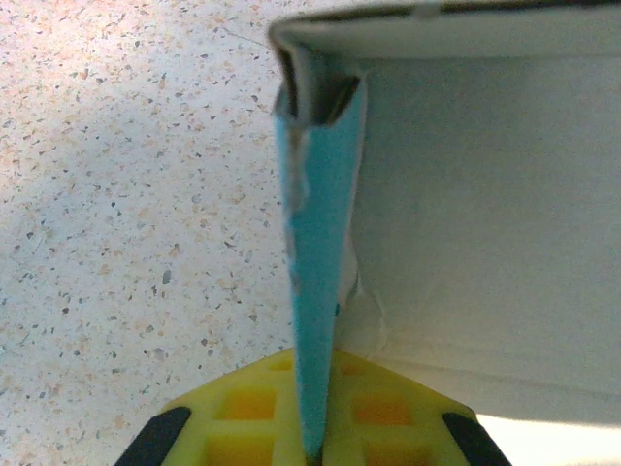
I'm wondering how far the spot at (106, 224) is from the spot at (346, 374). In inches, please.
~4.9 inches

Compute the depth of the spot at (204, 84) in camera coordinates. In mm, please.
~174 millimetres

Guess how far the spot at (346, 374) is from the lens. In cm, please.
~7.6 centimetres

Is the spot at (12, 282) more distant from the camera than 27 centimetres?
nope

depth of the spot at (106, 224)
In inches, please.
~6.1 inches

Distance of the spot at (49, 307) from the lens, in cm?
~14.6 centimetres

